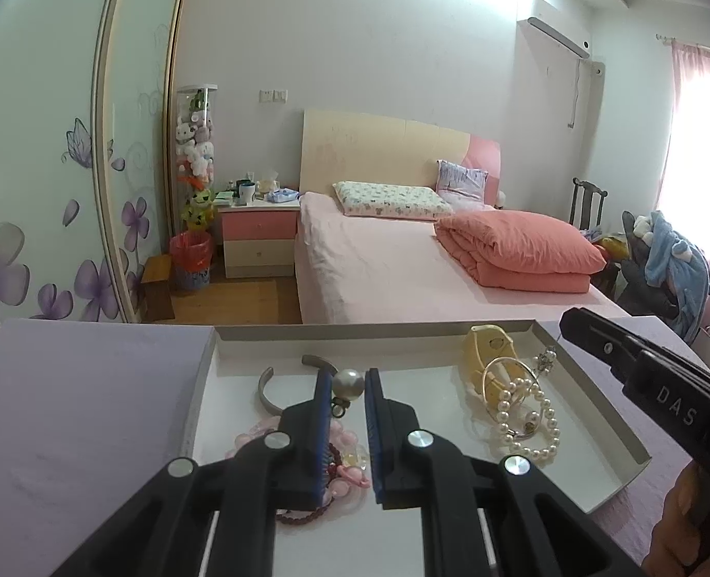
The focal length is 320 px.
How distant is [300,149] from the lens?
188.1cm

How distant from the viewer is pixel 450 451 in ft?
0.22

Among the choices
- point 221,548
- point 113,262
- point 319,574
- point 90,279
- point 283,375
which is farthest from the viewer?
point 113,262

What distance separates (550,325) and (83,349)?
55.4 centimetres

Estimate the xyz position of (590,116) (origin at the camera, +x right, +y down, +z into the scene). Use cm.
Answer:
(229.1, -169.9, 208.9)

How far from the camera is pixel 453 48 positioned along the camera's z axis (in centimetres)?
170.3

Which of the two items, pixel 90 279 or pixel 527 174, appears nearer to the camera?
pixel 90 279

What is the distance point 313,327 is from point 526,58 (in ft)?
9.33

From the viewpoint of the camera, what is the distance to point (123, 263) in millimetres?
1186

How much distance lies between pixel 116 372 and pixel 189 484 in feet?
0.78

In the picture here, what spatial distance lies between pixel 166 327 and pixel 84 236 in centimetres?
105.3

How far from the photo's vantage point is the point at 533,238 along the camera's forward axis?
43.30 inches

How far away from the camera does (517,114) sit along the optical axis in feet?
6.65

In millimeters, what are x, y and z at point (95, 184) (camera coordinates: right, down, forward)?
(-1034, -433, 901)

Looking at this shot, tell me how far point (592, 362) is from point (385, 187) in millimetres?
1752

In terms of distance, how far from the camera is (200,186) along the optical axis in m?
1.67

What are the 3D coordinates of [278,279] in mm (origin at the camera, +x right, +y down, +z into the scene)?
(-457, -53, 1859)

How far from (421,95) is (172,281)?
1983mm

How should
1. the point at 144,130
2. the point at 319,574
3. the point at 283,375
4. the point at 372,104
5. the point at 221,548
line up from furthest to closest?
the point at 372,104 > the point at 144,130 > the point at 283,375 > the point at 319,574 > the point at 221,548

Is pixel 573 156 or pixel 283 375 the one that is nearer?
pixel 283 375

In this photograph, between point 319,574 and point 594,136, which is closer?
point 319,574

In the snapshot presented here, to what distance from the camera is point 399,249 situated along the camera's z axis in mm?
1338

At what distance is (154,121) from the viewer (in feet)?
4.45
